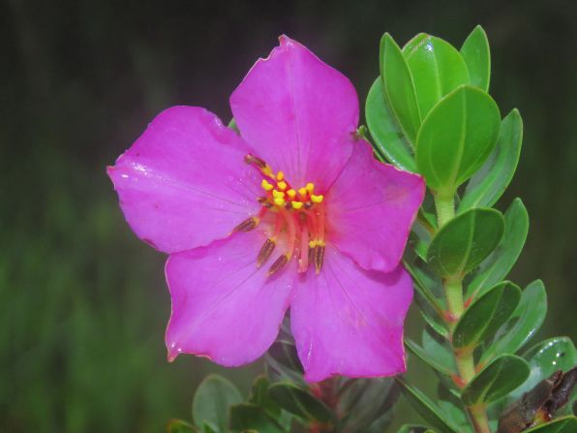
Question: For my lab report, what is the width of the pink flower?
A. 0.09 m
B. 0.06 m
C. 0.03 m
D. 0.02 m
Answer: B

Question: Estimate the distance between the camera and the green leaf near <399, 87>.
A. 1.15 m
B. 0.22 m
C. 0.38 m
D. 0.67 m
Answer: B

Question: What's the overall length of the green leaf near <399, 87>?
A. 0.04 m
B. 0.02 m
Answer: B

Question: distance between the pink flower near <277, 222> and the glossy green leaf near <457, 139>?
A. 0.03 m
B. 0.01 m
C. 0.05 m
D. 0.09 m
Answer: C

